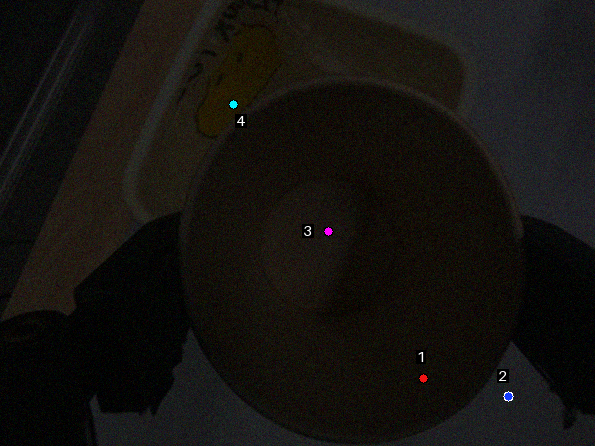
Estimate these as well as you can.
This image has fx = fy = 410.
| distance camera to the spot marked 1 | 0.091 m |
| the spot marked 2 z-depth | 0.313 m |
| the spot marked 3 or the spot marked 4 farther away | The spot marked 4 |
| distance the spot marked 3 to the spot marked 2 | 0.259 m |
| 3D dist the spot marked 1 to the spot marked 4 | 0.252 m |
